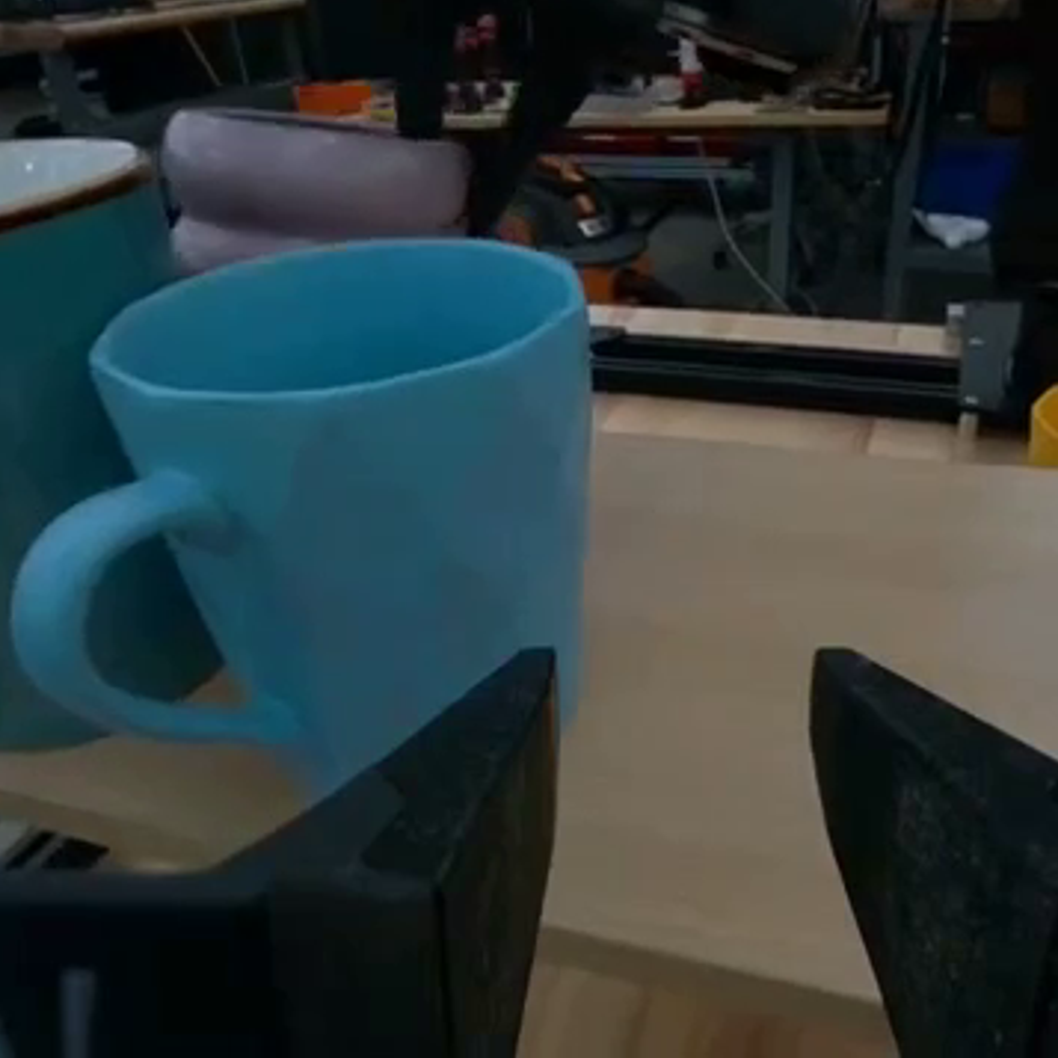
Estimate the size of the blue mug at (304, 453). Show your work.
Physical size ≈ 11.0 cm
Opposite edges: (290, 764), (314, 249)
Size in pixels = √((314 - 290)² + (764 - 249)²) = 516 px
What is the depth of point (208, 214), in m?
0.243
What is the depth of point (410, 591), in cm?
16.5
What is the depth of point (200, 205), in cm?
24.2
